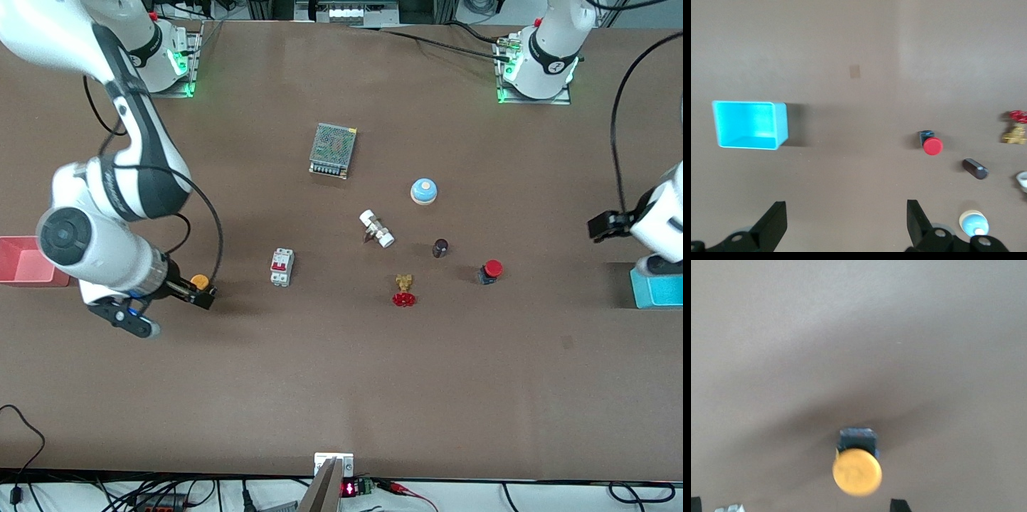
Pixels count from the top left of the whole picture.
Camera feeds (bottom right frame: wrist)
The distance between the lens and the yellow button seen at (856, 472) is 25.9 cm.
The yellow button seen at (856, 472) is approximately 3.7 cm in width.
